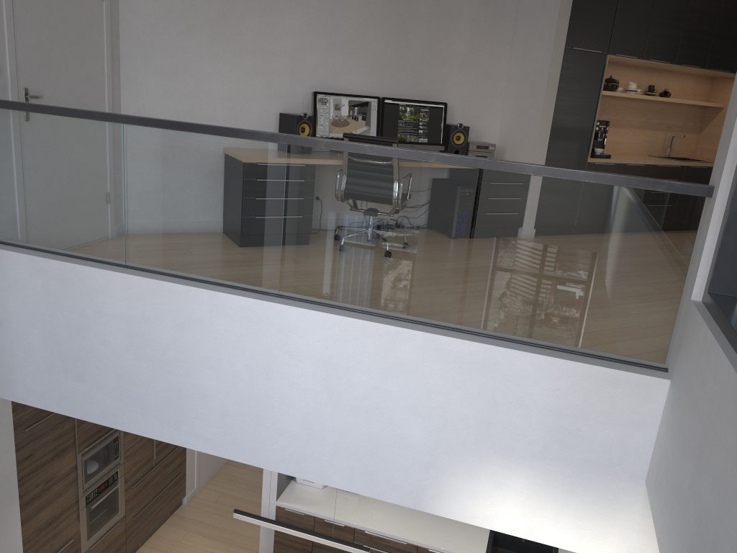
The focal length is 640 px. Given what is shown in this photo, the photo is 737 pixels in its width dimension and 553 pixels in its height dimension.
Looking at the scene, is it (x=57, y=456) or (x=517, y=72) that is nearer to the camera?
(x=57, y=456)

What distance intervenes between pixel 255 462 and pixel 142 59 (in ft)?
10.7

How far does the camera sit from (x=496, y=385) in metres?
3.24

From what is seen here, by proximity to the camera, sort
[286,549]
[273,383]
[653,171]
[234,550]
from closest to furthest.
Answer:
[273,383], [286,549], [234,550], [653,171]

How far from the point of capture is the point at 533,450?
3267mm

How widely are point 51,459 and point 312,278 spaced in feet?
9.77

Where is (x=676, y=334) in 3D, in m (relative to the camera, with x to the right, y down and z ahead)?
(1.46, 0.27, 3.02)

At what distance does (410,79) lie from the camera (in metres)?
6.19

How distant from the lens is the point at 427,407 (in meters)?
3.38

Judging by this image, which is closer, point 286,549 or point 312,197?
point 312,197

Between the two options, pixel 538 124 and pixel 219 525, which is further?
pixel 219 525

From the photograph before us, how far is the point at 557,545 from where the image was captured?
336cm

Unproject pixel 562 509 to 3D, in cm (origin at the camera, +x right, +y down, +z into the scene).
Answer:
(100, 120, 330)

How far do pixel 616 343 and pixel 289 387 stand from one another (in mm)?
1752

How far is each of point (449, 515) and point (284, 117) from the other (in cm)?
359

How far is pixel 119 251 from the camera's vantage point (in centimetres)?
383

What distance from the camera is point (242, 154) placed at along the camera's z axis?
135 inches

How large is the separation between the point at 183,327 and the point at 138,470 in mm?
3157

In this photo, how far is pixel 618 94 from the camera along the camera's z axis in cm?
718

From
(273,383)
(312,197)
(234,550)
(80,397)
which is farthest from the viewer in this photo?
(234,550)

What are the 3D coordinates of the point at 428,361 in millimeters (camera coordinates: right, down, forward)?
(312, 443, 3315)

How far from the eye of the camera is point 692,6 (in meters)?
6.85

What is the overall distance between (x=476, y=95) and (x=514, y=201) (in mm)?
3847
